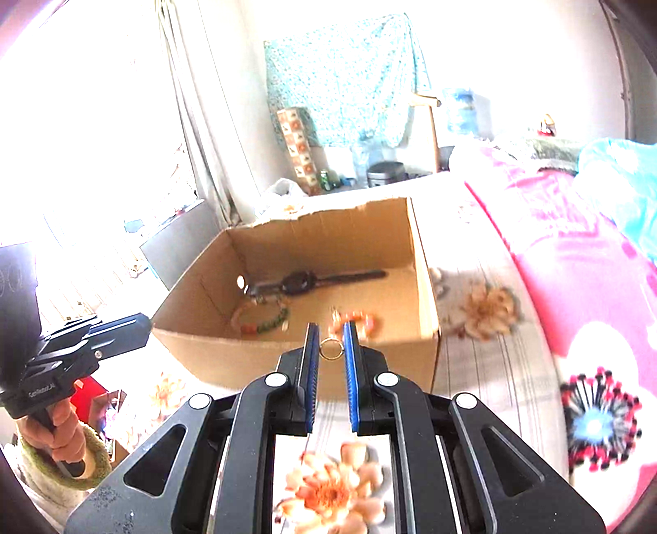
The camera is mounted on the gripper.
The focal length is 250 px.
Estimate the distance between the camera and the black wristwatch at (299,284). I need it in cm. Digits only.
38.1
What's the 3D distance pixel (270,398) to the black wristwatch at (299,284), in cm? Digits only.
31.4
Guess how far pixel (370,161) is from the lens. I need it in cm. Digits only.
179.8
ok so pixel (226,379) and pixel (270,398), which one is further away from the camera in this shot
pixel (226,379)
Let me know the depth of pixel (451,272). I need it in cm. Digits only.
33.1
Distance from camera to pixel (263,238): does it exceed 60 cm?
no
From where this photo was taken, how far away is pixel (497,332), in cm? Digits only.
22.5
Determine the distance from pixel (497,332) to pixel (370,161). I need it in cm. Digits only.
181.3
